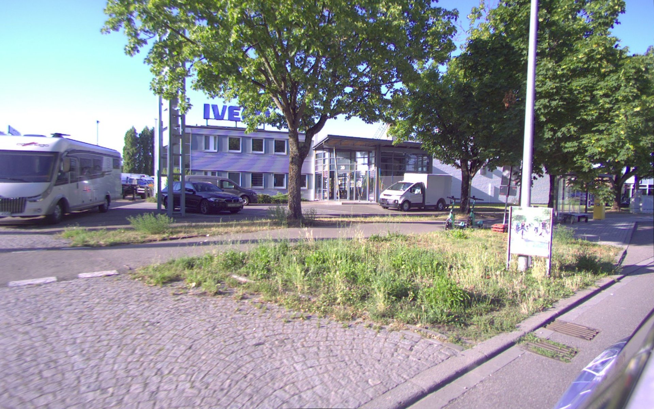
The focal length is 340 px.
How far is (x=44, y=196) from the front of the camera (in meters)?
9.90

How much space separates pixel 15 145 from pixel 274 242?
9.17 meters

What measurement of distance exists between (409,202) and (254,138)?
46.9 ft

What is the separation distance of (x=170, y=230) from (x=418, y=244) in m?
6.30

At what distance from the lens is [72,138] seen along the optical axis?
11.5 metres

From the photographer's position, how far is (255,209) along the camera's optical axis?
58.7 ft

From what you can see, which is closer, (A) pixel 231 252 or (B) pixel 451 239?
(A) pixel 231 252

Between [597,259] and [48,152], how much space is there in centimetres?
1480

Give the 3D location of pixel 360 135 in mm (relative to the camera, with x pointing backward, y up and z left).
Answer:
(-24210, 4460, -2745)

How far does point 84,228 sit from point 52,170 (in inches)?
127

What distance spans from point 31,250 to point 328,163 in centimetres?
2275

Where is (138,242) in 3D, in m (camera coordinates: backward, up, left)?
(-7.55, -0.90, 4.11)

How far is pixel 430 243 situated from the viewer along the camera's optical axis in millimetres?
8020

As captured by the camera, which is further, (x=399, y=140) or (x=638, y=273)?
(x=399, y=140)

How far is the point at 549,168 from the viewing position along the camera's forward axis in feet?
33.7

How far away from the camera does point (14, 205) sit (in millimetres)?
9610

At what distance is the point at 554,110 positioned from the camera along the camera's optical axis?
10061mm

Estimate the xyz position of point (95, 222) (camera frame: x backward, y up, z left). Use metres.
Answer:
(-10.64, -0.64, 7.15)

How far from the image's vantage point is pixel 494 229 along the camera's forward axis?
37.5 feet

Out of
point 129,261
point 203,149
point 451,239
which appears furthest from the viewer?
point 203,149

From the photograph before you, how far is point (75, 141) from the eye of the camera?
1171 centimetres

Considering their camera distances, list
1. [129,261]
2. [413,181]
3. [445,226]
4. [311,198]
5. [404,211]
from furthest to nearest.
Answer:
[311,198] → [413,181] → [404,211] → [445,226] → [129,261]
